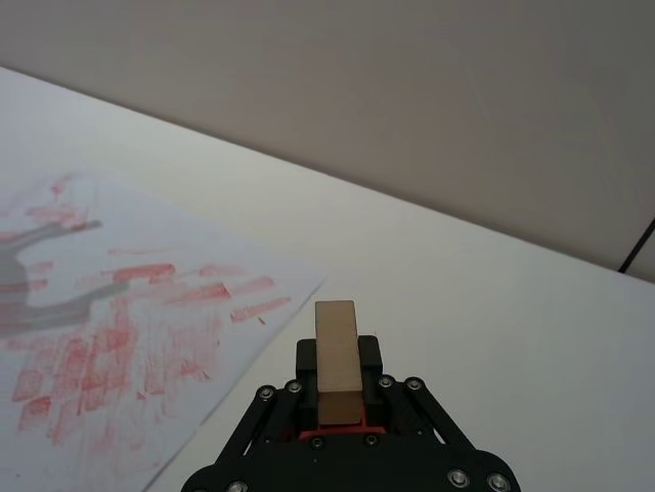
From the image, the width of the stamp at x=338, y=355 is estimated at seventeen millimetres.
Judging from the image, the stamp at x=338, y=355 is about forty-nine millimetres long.
